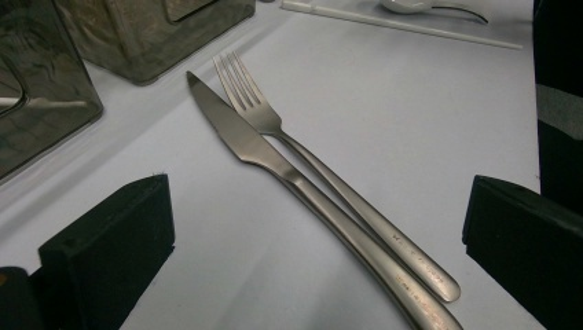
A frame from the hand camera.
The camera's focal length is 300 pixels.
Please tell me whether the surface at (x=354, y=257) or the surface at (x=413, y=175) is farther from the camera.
surface at (x=413, y=175)
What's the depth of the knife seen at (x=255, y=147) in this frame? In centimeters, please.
18.2
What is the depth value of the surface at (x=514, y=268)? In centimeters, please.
6.6
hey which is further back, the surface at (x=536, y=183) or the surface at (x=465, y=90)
surface at (x=465, y=90)
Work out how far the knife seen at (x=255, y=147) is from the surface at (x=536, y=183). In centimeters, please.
18.0
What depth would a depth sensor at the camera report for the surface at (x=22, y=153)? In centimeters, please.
15.7
